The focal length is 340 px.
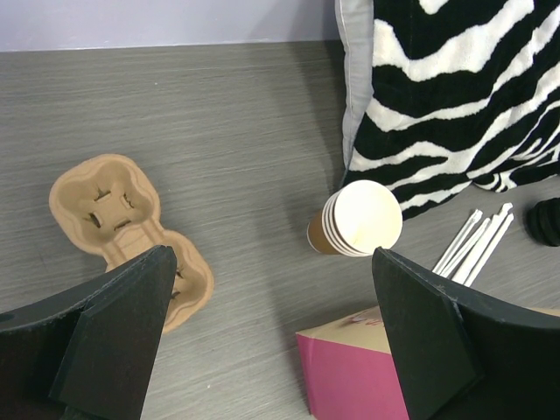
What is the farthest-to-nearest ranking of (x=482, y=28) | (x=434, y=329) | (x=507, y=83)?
(x=507, y=83)
(x=482, y=28)
(x=434, y=329)

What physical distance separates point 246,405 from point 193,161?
33.4cm

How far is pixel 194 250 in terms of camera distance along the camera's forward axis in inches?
16.00

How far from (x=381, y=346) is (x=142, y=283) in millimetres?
242

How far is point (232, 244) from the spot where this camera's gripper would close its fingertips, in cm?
33.6

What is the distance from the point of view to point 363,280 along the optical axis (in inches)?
20.69

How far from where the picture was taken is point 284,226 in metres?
0.507

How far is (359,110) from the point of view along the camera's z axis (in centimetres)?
47.1

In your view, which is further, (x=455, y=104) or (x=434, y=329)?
(x=455, y=104)

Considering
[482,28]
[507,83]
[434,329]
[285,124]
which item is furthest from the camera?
[285,124]

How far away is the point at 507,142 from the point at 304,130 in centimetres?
29.6

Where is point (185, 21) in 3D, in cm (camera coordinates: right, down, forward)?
(-13.6, -27.2, 48.7)

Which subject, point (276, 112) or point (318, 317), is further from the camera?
point (276, 112)

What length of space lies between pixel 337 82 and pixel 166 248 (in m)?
0.535

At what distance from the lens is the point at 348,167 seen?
51.7 cm

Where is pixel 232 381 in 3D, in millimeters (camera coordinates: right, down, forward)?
(-62, 217, 438)

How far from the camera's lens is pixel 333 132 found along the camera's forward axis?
57.1 centimetres

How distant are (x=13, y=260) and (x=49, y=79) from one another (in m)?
0.242

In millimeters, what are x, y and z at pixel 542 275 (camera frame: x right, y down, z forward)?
(491, 119, 637)

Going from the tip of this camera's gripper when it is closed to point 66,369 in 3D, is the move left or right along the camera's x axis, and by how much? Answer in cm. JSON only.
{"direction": "left", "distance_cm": 4.3}

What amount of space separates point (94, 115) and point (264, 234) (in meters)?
0.284

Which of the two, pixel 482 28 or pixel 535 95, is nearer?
pixel 482 28

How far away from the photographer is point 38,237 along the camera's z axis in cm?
41.0

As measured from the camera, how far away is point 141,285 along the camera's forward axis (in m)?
0.112

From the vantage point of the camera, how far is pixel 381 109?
425 mm

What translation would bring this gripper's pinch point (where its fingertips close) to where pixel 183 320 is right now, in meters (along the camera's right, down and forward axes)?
(-0.106, 0.103, 0.233)

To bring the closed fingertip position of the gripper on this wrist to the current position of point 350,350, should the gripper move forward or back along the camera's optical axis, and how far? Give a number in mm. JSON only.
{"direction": "forward", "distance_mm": 182}
